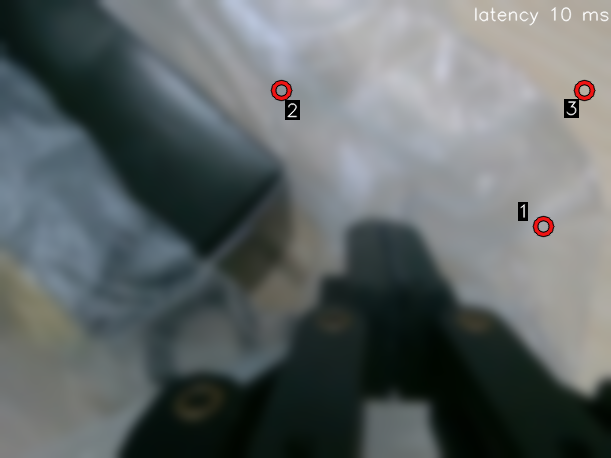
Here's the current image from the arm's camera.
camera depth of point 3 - 15.4 cm.
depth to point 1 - 12.6 cm.
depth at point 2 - 14.2 cm.
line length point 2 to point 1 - 9.7 cm.
